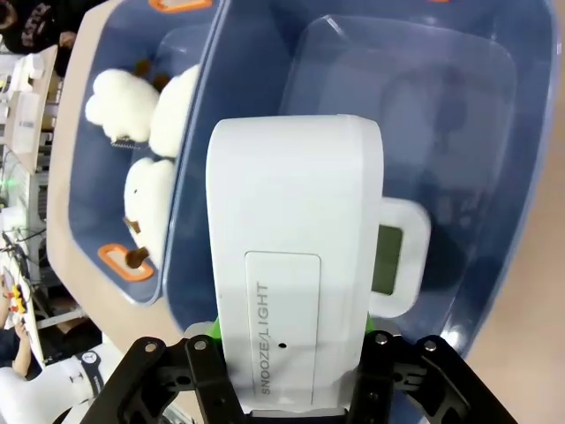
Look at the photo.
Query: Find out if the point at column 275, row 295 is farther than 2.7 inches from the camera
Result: Yes
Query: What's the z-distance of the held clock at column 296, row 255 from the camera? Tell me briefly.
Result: That's 3.4 inches.
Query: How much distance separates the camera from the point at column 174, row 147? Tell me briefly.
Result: Depth: 11.2 inches.
